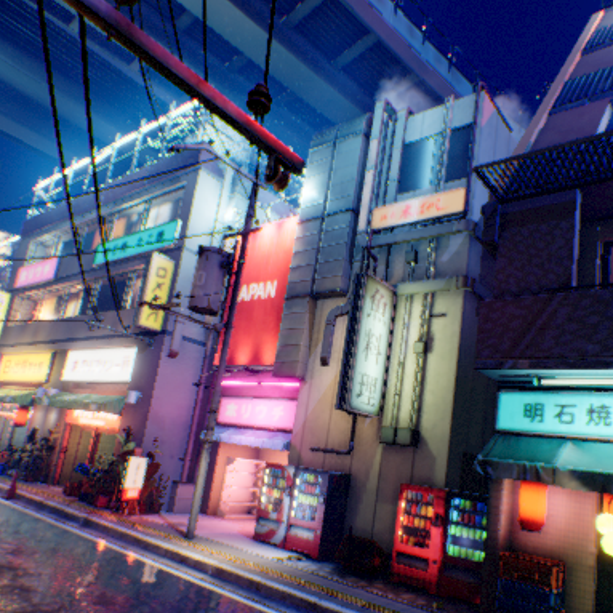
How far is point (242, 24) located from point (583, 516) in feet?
90.5

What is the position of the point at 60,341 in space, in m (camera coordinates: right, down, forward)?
(-10.38, 1.65, 22.70)

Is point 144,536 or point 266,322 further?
point 266,322

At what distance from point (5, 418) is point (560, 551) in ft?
86.9

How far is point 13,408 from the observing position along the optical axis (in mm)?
26567

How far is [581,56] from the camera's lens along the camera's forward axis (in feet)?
45.4

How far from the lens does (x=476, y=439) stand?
40.7 feet

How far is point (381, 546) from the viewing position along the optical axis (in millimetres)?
11566

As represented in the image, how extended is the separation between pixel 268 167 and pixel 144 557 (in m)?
10.1

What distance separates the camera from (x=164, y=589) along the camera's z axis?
8.50 metres

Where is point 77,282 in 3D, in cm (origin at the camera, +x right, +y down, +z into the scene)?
(-981, -87, 2339)

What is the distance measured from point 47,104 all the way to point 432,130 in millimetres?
34554

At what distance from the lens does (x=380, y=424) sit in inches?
501

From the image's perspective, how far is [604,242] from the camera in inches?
359

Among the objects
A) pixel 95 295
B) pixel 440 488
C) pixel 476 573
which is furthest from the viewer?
pixel 95 295

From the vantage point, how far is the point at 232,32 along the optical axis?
93.7ft

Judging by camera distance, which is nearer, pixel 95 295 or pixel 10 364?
pixel 95 295

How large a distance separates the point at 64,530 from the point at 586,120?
14.9 meters

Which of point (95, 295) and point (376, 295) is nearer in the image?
point (376, 295)

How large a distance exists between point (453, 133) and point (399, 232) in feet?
10.3

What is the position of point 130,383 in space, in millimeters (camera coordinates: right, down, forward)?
(-5948, 2727, 17870)

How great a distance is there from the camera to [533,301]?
26.7 ft

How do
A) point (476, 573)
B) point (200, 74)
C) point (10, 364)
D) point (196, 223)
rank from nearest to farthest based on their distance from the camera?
point (476, 573)
point (196, 223)
point (10, 364)
point (200, 74)
